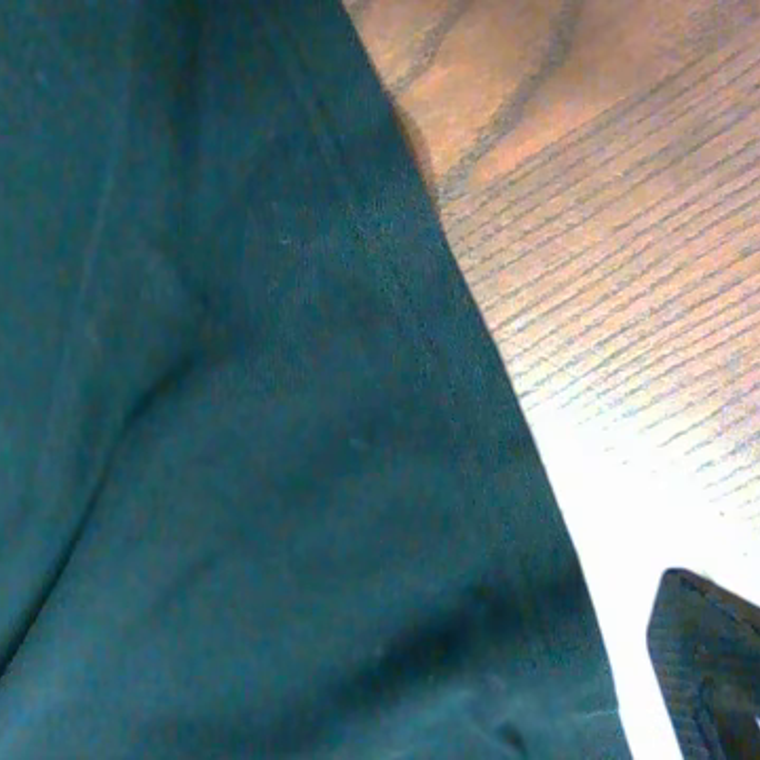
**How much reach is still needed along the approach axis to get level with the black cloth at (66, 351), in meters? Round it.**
0.11 m

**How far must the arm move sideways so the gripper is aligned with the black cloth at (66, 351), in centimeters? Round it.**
7 cm left

